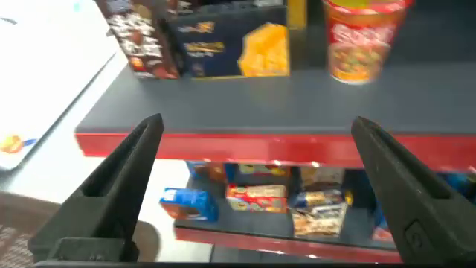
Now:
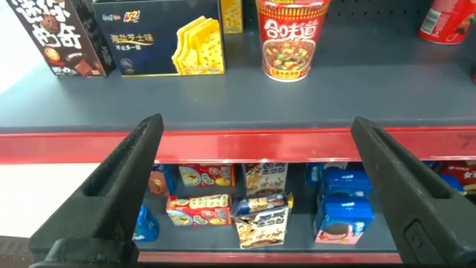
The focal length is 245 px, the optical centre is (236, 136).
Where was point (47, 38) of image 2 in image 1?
[134, 49]
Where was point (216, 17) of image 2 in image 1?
[283, 23]
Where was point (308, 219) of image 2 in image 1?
[365, 213]
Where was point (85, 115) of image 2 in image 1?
[166, 117]
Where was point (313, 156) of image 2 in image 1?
hidden
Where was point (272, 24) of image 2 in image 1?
[342, 29]
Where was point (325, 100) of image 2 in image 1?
[396, 104]
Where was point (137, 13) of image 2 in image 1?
[210, 24]
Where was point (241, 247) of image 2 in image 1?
[295, 236]
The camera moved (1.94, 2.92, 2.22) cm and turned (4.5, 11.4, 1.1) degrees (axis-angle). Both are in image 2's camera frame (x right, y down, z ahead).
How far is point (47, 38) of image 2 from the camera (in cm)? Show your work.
Match in image 1: (134, 49)
Lens distortion: small
Without the rotation = (134, 49) rotated by (-4.5, -11.4, -1.1) degrees = (73, 64)
Shift in x = 73 − 47 = 26 px
Pixels from centre = 73 − 236 = -163 px
Depth = (focal length × move right − pixels from centre × move ahead) / shift = (245 × 1.94 − (-163) × 2.22) / 26 = (475.3 − (-361.86)) / 26 = 837.16 / 26 = 32.2 cm
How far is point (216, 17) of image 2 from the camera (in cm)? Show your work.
Match in image 1: (283, 23)
Lens distortion: small
Without the rotation = (283, 23) rotated by (-4.5, -11.4, -1.1) degrees = (231, 47)
Shift in y = 47 − 17 = 30 px
Pixels from centre = 47 − 136 = -89 px
Depth = (focal length × move down − pixels from centre × move ahead) / shift = (245 × 2.92 − (-89) × 2.22) / 30 = (715.4 − (-197.58)) / 30 = 912.98 / 30 = 30.4 cm
